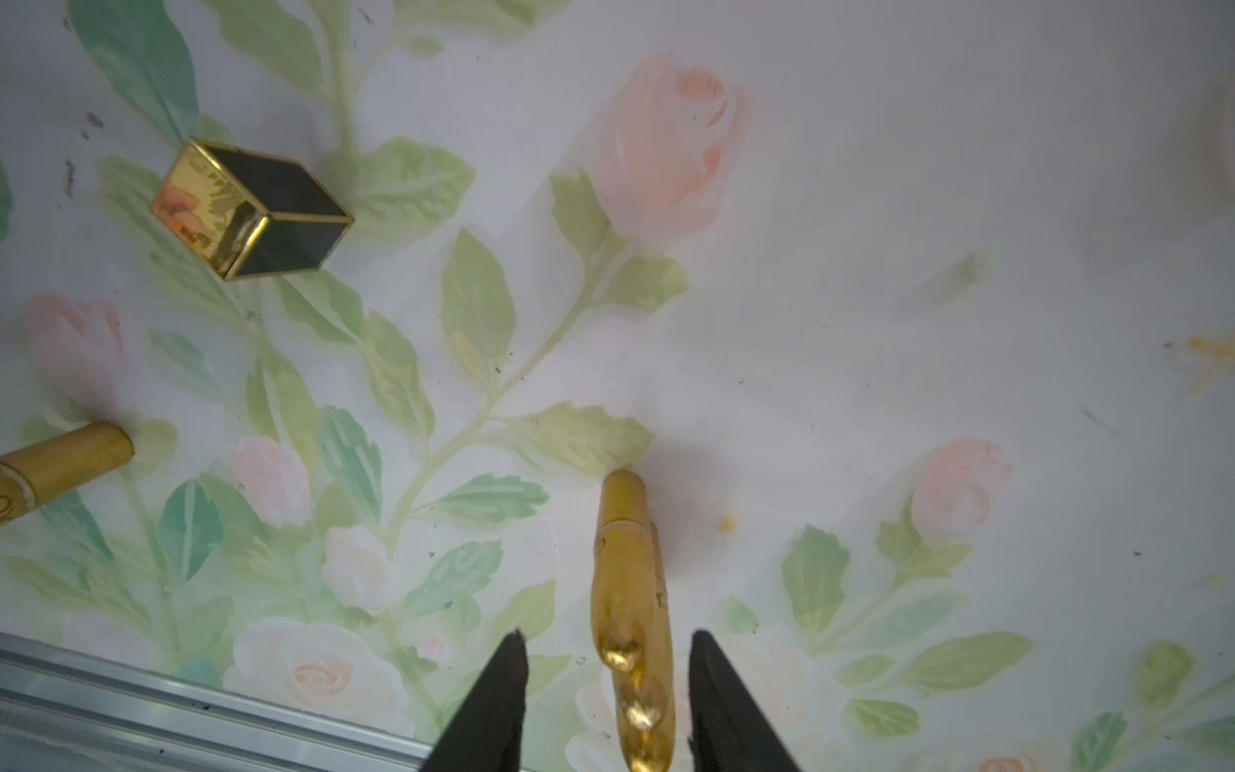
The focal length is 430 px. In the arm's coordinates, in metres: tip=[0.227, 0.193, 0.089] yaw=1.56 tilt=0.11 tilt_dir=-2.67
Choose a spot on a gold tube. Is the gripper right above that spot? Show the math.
Gold tube: at (624, 580)
Where the gripper would land: (615, 547)
Gap right in the picture ≈ 0.003 m
Gap up in the picture ≈ -0.004 m
Picture right, in the arm's axes = (cos(yaw), sin(yaw)) = (cos(1.56), sin(1.56)) = (0.011, 1.000)
Picture up, in the arm's axes = (-sin(yaw), cos(yaw)) = (-1.000, 0.011)
Move = gap right · picture right + gap up · picture up = 0.003 · (0.011, 1.000) + (-0.004) · (-1.000, 0.011) = (0.004, 0.003) m
New position = tip + move = (0.227, 0.193) + (0.004, 0.003) = (0.231, 0.196) m
Length of the move = √(0.004² + 0.003²) = 0.005 m
Lined up (within 0.02 m)? 0.005 < 0.02, so yes
